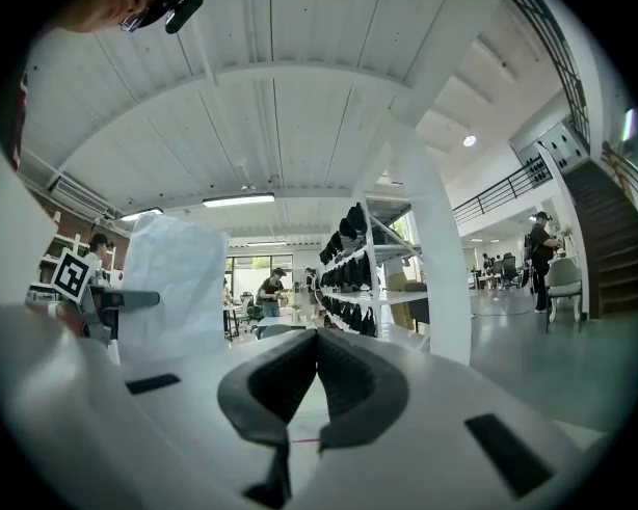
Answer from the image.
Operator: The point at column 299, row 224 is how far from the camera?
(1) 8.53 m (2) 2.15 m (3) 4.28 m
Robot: (3)
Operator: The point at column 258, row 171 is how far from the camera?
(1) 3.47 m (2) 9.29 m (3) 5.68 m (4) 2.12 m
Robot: (4)
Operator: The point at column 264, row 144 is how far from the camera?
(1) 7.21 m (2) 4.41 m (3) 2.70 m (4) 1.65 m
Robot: (4)
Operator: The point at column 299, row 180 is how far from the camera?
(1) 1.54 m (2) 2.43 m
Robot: (2)
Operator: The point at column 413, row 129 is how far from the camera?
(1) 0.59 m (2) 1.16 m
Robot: (2)
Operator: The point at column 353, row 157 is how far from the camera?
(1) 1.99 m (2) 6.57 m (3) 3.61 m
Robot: (1)
